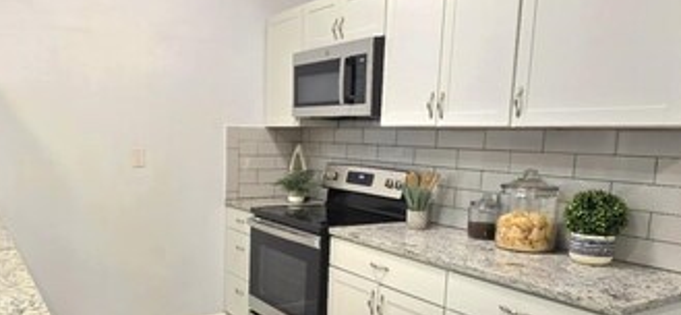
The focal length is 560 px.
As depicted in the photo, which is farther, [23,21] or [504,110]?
[23,21]

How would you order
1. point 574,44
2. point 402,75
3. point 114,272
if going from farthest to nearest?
point 114,272, point 402,75, point 574,44

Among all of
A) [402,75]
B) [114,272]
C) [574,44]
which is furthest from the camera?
[114,272]

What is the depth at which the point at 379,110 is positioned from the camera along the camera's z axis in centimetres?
282

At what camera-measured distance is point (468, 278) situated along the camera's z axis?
2012 millimetres

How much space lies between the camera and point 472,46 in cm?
239

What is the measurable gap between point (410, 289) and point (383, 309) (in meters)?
0.20

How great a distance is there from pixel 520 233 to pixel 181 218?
6.67ft

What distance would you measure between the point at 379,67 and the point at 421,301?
116 cm

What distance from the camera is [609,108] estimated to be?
77.8 inches

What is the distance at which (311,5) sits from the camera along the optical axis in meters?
3.24

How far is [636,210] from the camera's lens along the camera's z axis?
7.22ft

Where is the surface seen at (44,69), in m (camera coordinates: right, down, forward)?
(-1.61, -0.48, 2.90)

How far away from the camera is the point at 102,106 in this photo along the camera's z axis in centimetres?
309

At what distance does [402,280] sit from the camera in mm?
2264

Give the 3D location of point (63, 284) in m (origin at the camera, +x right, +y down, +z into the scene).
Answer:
(-1.61, 0.73, 3.01)

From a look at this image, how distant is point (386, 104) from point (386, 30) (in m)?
0.35

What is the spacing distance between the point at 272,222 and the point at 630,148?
1635mm

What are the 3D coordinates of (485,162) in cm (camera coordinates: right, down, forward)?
(64, 3, 274)

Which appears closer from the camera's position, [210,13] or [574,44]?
[574,44]

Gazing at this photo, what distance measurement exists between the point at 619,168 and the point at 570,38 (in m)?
0.54

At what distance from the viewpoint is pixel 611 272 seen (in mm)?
2027

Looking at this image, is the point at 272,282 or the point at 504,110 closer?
the point at 504,110
